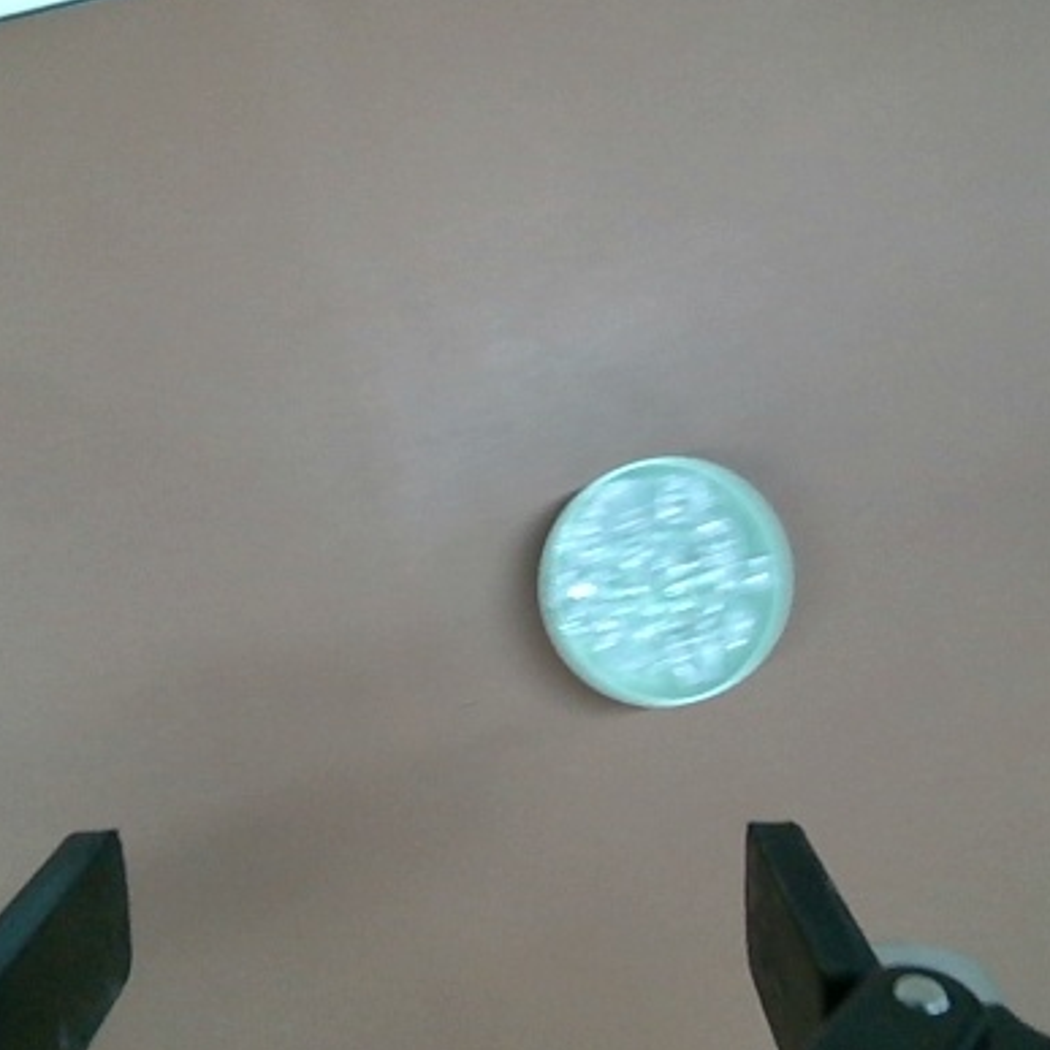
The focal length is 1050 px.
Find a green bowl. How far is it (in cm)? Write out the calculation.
Position in the image: (668, 554)
Opposite edges: (552, 639), (780, 525)
Apparent size = √((780 - 552)² + (639 - 525)²) = 255 px
True size ≈ 14.1 cm
Depth = focal length · true size / apparent size = 1050 · 14.1 / 255 = 58.1 cm
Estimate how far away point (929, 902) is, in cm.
63.2
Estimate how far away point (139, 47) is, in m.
0.607
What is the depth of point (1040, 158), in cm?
65.9
